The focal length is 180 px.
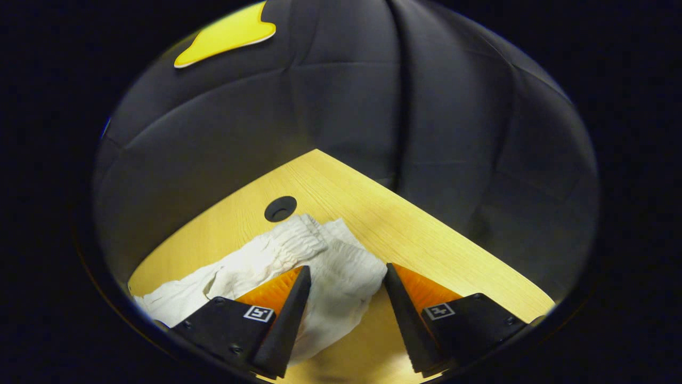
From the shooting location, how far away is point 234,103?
0.182m

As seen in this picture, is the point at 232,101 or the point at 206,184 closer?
the point at 232,101

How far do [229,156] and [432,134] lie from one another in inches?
17.15

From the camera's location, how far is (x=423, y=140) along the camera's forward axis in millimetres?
367

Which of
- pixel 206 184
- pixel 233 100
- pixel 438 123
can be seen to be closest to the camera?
pixel 233 100

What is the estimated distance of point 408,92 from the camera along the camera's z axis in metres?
0.307

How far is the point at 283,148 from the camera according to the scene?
0.302m

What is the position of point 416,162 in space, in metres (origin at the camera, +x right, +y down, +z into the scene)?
(0.201, -0.103, 0.420)

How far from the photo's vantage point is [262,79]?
0.585 ft

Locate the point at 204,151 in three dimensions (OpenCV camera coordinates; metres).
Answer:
(-0.222, -0.082, 0.200)

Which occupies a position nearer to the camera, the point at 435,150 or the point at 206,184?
the point at 206,184

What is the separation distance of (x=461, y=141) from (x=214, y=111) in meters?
0.500

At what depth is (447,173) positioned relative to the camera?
1.311ft

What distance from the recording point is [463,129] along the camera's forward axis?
29.6 cm

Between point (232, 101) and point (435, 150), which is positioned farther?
point (435, 150)

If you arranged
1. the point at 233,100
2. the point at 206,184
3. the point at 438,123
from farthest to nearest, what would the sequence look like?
the point at 438,123, the point at 206,184, the point at 233,100

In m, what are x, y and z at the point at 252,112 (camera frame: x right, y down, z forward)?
(-0.140, -0.150, 0.211)

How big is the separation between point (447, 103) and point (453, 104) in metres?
0.014

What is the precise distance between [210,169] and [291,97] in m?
0.196

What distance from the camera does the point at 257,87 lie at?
184 mm

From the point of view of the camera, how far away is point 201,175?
0.725ft

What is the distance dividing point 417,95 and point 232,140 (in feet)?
1.292

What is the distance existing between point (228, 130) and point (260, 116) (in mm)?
58
